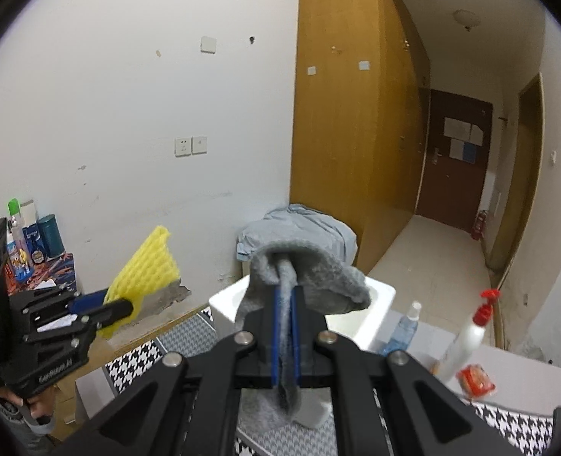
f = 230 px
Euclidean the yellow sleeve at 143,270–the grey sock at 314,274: 13.8 centimeters
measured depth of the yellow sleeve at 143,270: 16.5 centimeters
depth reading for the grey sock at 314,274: 12.6 centimeters
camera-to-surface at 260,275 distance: 11.8 centimeters
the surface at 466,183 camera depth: 262.2 centimeters
